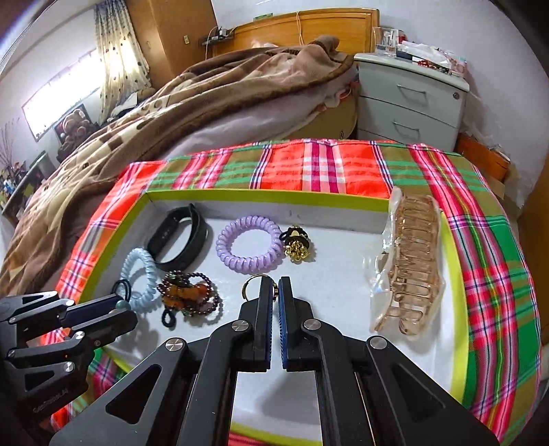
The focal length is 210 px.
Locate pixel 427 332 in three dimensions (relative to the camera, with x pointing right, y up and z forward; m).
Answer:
(0.101, -0.067, 0.098)

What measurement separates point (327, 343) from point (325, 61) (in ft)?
2.610

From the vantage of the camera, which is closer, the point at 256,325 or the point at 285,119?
the point at 256,325

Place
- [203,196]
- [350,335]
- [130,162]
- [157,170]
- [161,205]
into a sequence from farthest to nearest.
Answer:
1. [130,162]
2. [157,170]
3. [161,205]
4. [203,196]
5. [350,335]

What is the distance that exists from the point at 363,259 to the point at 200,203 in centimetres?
14.4

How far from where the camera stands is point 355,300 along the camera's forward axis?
0.409 feet

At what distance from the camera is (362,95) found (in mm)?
594

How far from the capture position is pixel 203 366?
2.15 inches

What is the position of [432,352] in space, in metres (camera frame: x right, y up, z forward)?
(0.103, -0.079, 0.089)

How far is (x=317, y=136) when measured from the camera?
0.616m

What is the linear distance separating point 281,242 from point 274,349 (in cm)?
7.6

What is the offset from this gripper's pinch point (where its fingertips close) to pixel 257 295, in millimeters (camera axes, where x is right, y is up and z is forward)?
(-12, -8, 10)

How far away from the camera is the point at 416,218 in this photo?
0.317 ft

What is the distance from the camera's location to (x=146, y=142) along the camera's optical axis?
0.384 metres

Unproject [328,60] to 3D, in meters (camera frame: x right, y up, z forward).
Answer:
(0.194, 0.590, 0.537)

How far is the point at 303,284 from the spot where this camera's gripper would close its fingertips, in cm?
2.2

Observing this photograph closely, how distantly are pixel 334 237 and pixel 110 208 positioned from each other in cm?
29.3

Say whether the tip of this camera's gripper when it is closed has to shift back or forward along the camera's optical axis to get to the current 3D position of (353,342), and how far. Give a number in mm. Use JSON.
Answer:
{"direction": "back", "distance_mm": 60}

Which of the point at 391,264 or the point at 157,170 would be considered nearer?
the point at 391,264

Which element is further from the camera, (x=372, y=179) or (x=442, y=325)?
(x=372, y=179)

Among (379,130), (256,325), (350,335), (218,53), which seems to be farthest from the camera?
(218,53)

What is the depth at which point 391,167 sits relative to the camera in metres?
0.196

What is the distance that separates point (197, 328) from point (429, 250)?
0.151 m

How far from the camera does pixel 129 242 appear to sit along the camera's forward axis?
17.9 centimetres

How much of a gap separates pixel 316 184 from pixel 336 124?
0.592 m

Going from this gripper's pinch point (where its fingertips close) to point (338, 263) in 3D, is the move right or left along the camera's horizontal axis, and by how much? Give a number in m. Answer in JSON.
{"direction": "right", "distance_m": 0.045}

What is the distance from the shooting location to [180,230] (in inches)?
7.50
